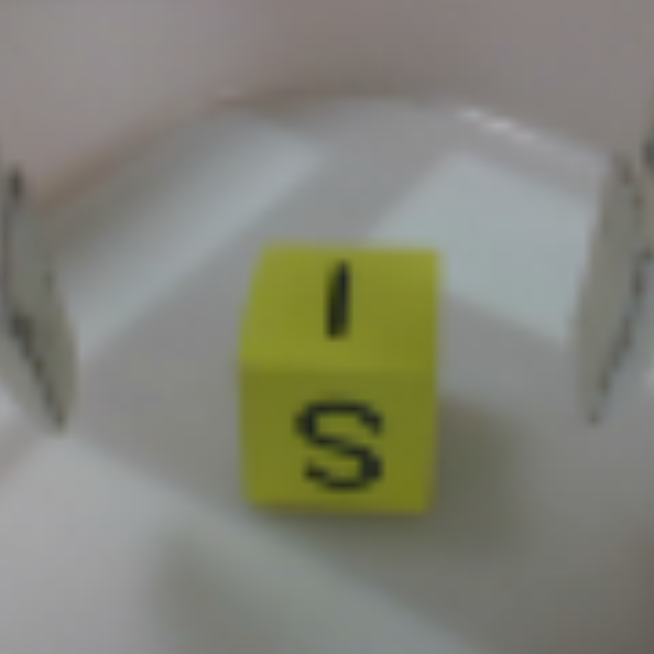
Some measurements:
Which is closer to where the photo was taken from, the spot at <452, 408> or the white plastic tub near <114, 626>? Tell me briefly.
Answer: Looks like the white plastic tub near <114, 626>.
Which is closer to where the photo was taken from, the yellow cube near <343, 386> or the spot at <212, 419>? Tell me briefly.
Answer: Looks like the yellow cube near <343, 386>.
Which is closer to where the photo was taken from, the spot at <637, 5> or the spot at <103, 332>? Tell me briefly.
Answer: Looks like the spot at <103, 332>.
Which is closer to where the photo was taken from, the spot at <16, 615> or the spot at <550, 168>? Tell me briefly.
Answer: Looks like the spot at <16, 615>.
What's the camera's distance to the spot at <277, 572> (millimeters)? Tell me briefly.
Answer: 192 mm.
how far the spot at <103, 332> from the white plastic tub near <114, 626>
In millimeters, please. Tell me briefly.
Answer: About 70 mm.
